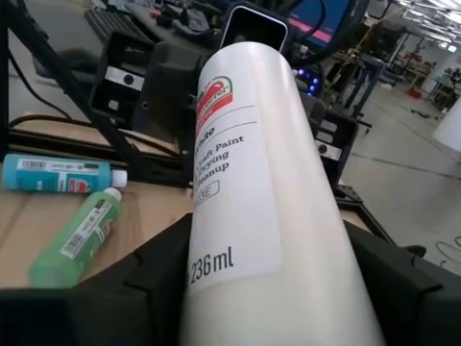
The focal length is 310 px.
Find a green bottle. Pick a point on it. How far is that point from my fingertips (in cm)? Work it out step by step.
Where the fingertips would meet: at (263, 227), depth ≈ 10.9 cm
Green bottle: at (59, 265), depth ≈ 32.1 cm
Forward = object depth - fingertip depth = 32.1 - 10.9 = 21.2 cm
Right of the fingertips ≈ -19.1 cm
Down from the fingertips ≈ 7.6 cm
Distance = sqrt(forward^2 + right^2 + down^2) = sqrt(21.2^2 + (-19.1)^2 + 7.6^2) = 29.5 cm
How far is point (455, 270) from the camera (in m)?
2.360
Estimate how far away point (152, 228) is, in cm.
47.2
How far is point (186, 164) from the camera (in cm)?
60.1
